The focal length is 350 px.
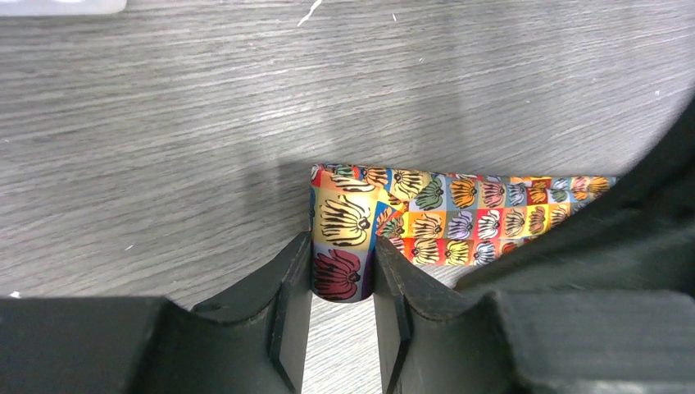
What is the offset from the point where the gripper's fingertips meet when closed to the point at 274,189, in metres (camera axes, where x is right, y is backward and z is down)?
(-0.029, -0.008, -0.022)

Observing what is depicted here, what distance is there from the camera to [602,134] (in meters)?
0.268

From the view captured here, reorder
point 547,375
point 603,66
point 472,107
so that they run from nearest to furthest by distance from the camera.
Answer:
point 547,375, point 472,107, point 603,66

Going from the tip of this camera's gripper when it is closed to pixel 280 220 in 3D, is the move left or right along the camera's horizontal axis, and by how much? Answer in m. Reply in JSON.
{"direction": "left", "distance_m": 0.027}

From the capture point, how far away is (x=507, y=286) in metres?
0.133

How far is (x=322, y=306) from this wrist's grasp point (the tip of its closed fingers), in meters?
0.045

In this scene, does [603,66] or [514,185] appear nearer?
[514,185]

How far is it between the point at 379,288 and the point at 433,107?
0.120 m

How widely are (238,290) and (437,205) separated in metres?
0.126

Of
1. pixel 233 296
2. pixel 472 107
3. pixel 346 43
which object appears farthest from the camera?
pixel 472 107

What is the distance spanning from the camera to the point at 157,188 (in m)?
0.137

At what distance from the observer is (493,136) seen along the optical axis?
0.707 feet

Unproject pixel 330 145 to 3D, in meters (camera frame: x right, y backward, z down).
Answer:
(-0.008, -0.168, -0.024)

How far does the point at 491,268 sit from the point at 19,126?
0.176 metres

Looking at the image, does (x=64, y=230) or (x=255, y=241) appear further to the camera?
(x=255, y=241)

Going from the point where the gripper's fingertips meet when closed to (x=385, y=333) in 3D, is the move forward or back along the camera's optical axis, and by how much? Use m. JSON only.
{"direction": "back", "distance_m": 0.058}

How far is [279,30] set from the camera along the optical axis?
151 millimetres

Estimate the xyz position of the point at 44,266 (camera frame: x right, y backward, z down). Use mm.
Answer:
(-107, -123, 24)

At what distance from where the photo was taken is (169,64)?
5.28 inches

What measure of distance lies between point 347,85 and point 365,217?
0.245ft

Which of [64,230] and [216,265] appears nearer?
[64,230]

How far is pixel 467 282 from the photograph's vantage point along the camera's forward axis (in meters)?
0.145

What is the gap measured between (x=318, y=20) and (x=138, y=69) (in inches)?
3.05

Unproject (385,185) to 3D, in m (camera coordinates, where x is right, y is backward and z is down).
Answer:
(0.019, -0.174, -0.006)

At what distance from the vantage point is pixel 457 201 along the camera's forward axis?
0.628ft

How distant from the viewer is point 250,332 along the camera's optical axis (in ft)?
0.166

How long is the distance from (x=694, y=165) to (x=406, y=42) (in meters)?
0.126
